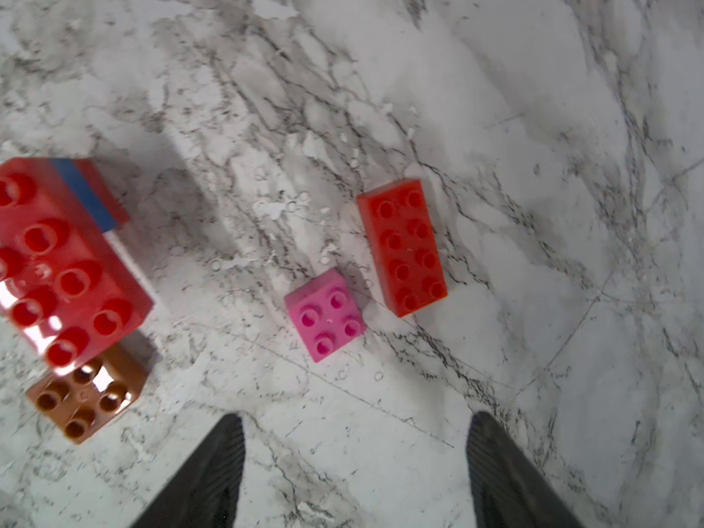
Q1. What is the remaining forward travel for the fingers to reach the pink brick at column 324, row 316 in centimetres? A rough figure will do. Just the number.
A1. 9

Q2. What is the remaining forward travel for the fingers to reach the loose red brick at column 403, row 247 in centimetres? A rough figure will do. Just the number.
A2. 11

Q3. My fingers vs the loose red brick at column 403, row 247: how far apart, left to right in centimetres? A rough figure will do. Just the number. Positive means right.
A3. 2

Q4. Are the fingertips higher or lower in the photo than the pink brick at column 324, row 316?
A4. lower

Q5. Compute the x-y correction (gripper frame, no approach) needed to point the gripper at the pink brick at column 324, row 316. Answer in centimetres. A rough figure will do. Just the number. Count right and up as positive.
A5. -2, -4

